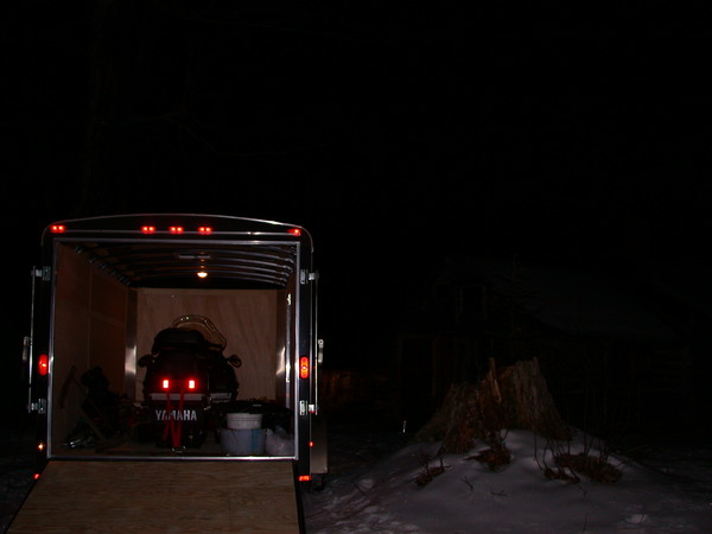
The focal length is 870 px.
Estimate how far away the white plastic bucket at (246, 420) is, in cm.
857.0
